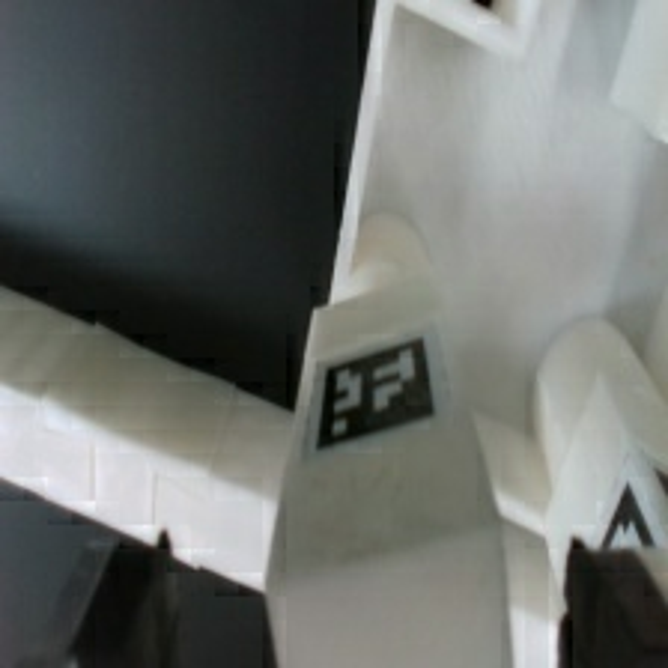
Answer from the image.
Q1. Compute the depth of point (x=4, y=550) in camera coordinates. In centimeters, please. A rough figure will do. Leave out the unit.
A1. 20

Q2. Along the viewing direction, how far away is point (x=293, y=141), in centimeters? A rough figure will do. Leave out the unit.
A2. 15

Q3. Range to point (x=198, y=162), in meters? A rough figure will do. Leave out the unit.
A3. 0.15

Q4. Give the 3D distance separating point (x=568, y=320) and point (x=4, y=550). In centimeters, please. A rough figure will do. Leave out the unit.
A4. 23

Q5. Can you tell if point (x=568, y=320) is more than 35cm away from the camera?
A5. Nope.

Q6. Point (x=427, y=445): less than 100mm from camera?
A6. Yep.

